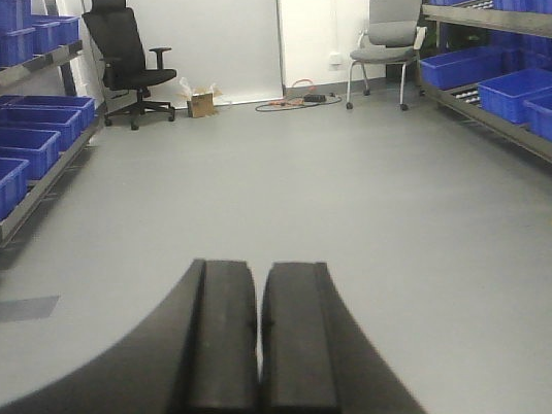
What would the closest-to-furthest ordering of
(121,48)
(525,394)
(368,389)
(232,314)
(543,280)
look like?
1. (368,389)
2. (232,314)
3. (525,394)
4. (543,280)
5. (121,48)

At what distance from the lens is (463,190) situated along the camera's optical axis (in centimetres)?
251.8

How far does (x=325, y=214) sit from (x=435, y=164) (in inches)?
33.94

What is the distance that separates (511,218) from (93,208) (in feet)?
6.541

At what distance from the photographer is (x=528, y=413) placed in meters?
1.274

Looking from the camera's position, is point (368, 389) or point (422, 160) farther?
point (422, 160)

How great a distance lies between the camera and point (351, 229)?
2.224 m

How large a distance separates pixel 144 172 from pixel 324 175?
112.0 centimetres

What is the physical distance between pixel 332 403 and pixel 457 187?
262.5cm

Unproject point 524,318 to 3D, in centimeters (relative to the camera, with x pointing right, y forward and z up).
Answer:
(73.4, 160.1, -33.0)

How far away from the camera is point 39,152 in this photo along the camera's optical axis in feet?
7.880

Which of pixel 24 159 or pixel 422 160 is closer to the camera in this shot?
pixel 24 159

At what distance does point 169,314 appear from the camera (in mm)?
97

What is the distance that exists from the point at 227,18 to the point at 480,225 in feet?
10.103

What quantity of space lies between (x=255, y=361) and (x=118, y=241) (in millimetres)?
2296

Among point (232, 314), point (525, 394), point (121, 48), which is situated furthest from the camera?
point (121, 48)

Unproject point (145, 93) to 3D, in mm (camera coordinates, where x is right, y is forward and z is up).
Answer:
(-1118, 4297, 982)

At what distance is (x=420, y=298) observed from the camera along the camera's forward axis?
5.667ft

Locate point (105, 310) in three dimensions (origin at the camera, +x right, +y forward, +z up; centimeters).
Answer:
(-59.7, 178.7, -36.4)

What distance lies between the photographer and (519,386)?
135.6 cm

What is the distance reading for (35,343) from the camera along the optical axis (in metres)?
1.642

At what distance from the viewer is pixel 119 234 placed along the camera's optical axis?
2341 millimetres
